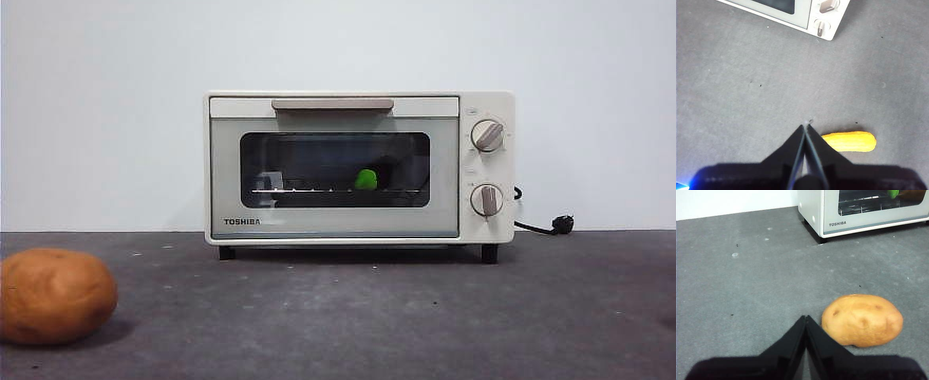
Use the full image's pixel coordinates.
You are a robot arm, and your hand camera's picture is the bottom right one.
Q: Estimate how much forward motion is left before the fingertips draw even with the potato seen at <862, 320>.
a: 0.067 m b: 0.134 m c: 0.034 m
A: a
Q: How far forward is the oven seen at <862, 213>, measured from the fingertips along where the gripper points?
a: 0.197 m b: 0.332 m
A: b
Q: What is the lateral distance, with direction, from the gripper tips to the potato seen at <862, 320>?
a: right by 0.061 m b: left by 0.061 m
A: a
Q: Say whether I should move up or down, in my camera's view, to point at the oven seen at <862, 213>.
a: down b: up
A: b
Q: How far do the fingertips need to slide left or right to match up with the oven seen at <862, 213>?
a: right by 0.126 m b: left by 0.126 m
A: a
